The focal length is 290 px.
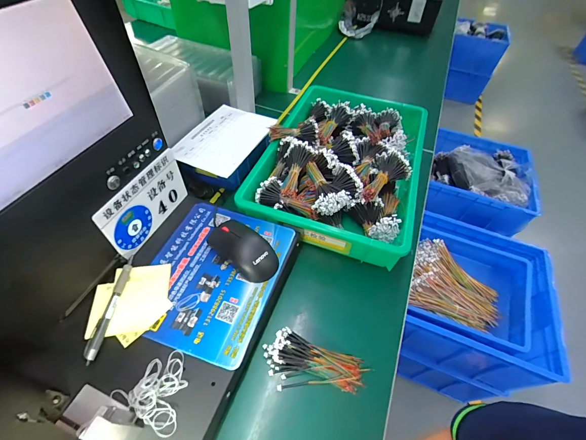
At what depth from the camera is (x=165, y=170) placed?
0.434 m

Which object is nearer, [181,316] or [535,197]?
[181,316]

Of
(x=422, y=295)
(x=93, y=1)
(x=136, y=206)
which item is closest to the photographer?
(x=93, y=1)

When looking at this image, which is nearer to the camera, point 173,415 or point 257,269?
point 173,415

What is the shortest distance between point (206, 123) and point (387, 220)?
1.442 feet

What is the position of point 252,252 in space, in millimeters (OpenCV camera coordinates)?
(-57, 46, 407)

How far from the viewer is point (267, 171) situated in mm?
567

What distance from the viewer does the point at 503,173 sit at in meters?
1.112

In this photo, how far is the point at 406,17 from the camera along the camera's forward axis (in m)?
1.184

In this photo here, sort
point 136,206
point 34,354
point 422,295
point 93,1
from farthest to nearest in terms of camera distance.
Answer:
point 422,295, point 136,206, point 34,354, point 93,1

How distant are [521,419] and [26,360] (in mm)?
499

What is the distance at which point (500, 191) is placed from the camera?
3.480 ft

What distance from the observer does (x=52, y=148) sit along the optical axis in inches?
11.80

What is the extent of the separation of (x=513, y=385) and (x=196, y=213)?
94.1 cm

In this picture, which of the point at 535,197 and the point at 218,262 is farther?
the point at 535,197

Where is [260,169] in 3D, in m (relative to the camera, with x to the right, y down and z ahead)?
(-0.062, -0.096, 0.544)

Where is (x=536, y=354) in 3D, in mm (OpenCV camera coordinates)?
(596, 329, 702)

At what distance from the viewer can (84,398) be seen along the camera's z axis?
310mm

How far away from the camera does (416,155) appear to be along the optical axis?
56.4 cm

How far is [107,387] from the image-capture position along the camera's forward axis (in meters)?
0.321

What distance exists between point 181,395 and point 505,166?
1.303 metres

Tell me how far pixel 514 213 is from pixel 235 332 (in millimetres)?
1062

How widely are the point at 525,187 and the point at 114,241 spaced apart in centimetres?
128.1
